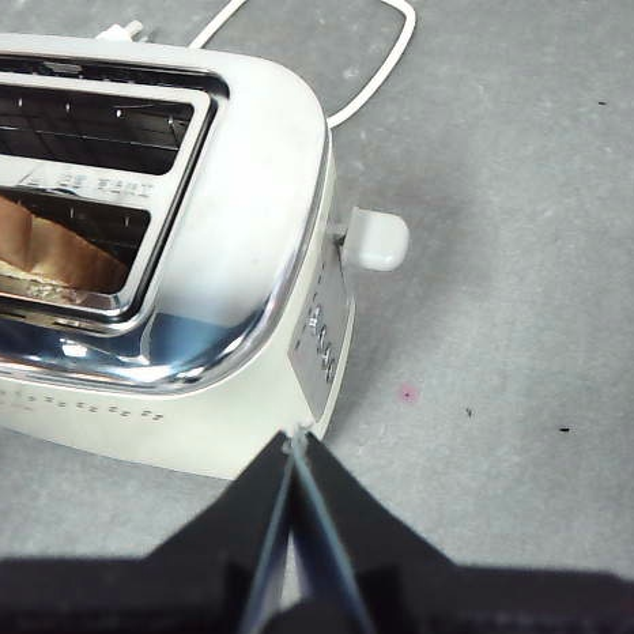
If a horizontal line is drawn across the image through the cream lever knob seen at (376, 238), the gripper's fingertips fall below it.
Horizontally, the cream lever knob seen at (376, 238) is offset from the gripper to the right.
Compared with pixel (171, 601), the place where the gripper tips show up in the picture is higher.
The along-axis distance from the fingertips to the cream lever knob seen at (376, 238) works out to 15.2 cm.
